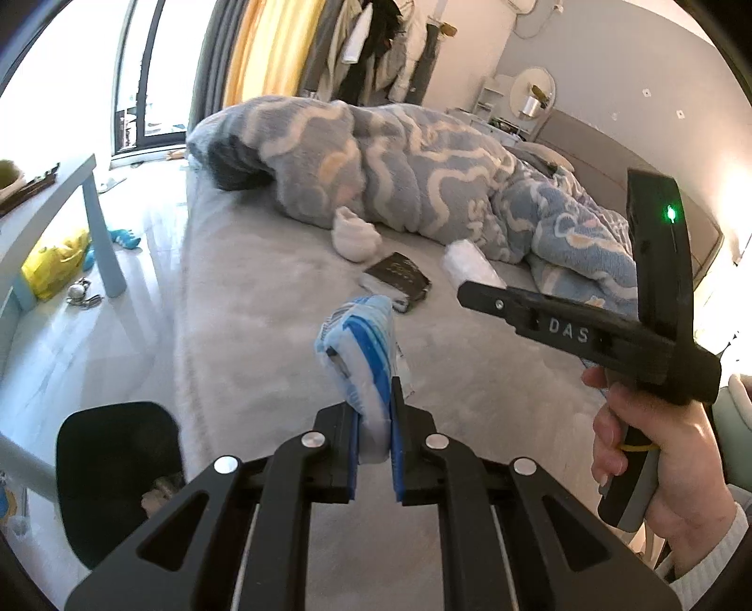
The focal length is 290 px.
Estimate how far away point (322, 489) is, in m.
0.064
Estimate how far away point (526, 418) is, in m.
0.213
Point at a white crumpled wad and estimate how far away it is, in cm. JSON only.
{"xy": [355, 235], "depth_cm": 30.0}
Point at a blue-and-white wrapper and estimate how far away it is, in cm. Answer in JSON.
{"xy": [364, 352], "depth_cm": 9.1}
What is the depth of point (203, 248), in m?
0.271
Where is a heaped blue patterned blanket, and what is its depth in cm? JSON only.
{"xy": [414, 169], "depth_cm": 34.9}
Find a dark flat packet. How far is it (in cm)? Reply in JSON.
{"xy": [397, 279], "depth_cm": 28.1}
